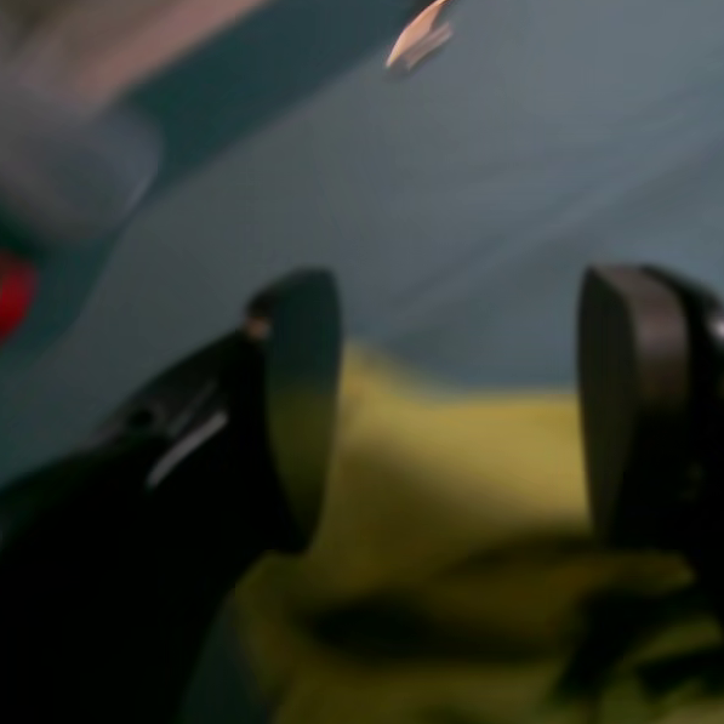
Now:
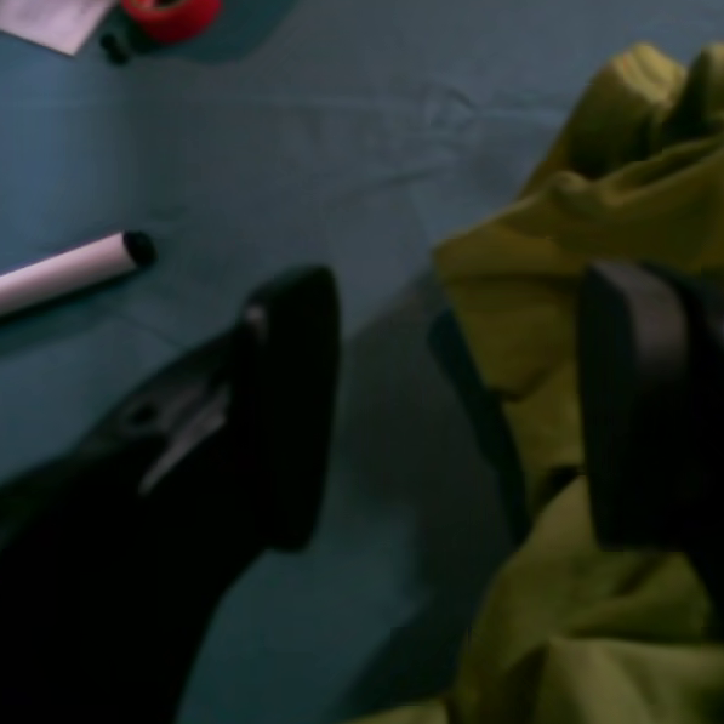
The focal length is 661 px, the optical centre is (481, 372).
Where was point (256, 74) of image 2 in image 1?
[64, 358]
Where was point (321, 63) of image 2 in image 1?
[119, 337]
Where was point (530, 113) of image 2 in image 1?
hidden
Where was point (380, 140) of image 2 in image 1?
hidden
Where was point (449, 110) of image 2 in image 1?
hidden
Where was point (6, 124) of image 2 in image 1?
out of view
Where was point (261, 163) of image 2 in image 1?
hidden
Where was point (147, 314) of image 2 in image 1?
out of view
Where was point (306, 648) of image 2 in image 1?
out of view
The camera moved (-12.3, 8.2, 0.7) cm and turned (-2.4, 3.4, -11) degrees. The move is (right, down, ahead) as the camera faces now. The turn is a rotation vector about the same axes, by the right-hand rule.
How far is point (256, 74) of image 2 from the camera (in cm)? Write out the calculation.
Same point in image 1: (64, 358)
Lens distortion: small
With the camera's turn undone = (64, 358) rotated by (2.4, -3.4, 11) degrees = (19, 242)
Parallax in x = 19 - 256 = -237 px
Pixels from centre = 19 - 481 = -462 px
Depth = (focal length · move right - pixels from centre · move ahead) / parallax = (661 · (-12.3) - (-462) · 0.7) / (-237) = (-8130.3 - (-323.4)) / (-237) = -7806.9 / (-237) = 32.9 cm
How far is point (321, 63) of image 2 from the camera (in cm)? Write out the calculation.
Same point in image 1: (119, 337)
Lens distortion: small
With the camera's turn undone = (119, 337) rotated by (2.4, -3.4, 11) degrees = (81, 232)
Parallax in x = 81 - 321 = -240 px
Pixels from centre = 81 - 481 = -400 px
Depth = (focal length · move right - pixels from centre · move ahead) / parallax = (661 · (-12.3) - (-400) · 0.7) / (-240) = (-8130.3 - (-280)) / (-240) = -7850.3 / (-240) = 32.7 cm
